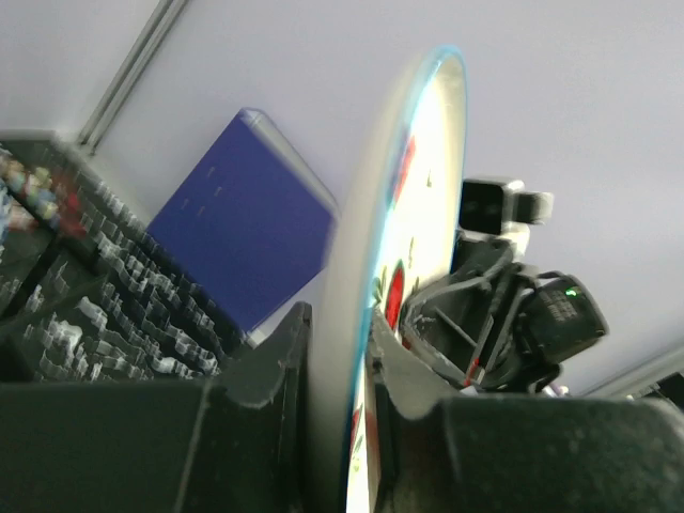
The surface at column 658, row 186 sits 64 centimetres from the camera.
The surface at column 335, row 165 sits 75 centimetres from the camera.
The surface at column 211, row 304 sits 77 centimetres from the camera.
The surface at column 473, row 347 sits 26 centimetres from the camera.
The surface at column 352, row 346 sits 9 centimetres from the camera.
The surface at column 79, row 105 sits 77 centimetres from the camera.
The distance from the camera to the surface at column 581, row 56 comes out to 62 centimetres.
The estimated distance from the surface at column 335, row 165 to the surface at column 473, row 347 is 55 centimetres.
